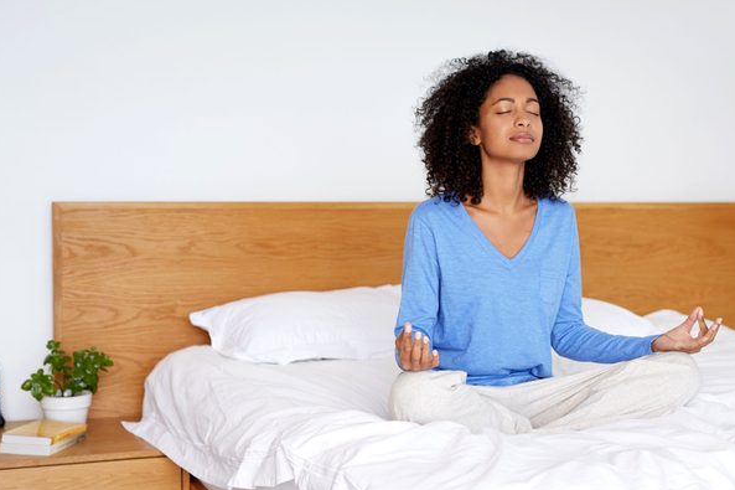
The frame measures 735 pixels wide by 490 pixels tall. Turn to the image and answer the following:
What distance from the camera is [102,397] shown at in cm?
292

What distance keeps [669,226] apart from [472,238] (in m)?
1.69

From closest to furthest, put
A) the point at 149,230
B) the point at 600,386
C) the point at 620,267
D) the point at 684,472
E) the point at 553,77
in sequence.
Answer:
the point at 684,472, the point at 600,386, the point at 553,77, the point at 149,230, the point at 620,267

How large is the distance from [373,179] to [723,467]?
1.84m

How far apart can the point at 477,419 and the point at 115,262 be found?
1.37m

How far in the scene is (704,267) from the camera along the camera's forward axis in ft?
12.1

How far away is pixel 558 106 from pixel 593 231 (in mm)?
1181

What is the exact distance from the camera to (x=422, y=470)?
158cm

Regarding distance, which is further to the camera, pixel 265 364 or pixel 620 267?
pixel 620 267

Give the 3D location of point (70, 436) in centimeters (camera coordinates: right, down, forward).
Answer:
(-71, 46, 258)

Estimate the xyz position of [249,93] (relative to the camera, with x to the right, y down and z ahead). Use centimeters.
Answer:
(-34, -44, 313)

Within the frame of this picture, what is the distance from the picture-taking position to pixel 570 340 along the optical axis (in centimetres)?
225

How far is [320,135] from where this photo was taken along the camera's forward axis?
10.6ft

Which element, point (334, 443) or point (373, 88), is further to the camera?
point (373, 88)

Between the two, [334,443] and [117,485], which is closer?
[334,443]

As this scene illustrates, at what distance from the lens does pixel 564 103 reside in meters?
2.46

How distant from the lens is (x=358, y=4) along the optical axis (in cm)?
328

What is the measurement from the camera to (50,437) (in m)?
2.49

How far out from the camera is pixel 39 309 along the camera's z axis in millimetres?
2902

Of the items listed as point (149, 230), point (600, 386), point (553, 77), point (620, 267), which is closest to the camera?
point (600, 386)

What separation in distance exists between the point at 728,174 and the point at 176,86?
6.47 feet

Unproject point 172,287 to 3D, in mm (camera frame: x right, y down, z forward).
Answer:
(-536, 116, 2982)

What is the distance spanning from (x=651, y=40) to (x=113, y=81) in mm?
1818
